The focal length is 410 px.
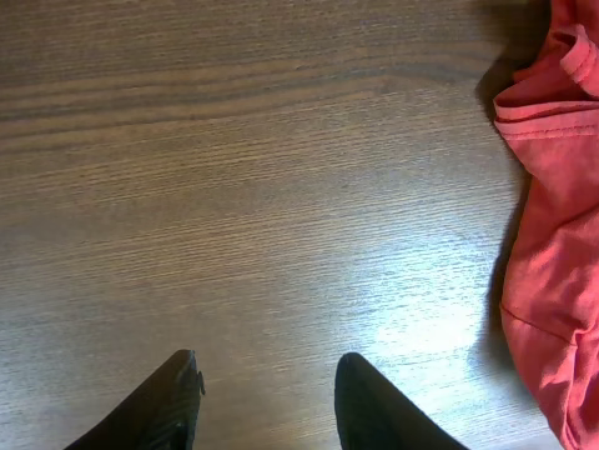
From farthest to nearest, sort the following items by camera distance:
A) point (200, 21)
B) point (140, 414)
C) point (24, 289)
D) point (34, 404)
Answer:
point (34, 404), point (24, 289), point (200, 21), point (140, 414)

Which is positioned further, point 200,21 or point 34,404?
point 34,404

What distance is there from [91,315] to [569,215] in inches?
12.36

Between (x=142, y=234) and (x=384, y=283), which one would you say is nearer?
(x=142, y=234)

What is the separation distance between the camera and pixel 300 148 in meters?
0.253

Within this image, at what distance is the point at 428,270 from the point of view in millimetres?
292

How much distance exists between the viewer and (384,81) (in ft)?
0.827

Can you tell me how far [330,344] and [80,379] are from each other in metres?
0.176

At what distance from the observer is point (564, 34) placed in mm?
225

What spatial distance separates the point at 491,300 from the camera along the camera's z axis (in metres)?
0.307

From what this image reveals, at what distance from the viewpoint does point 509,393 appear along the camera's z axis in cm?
33.3

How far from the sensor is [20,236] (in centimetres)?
23.7

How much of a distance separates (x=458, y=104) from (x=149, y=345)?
0.847 feet

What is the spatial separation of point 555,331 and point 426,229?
4.21 inches

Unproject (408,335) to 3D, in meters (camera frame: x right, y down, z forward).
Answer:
(0.079, 0.081, 0.303)

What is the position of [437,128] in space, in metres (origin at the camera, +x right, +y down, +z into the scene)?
(0.087, -0.062, 0.266)

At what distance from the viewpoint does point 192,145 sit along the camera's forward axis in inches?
9.52
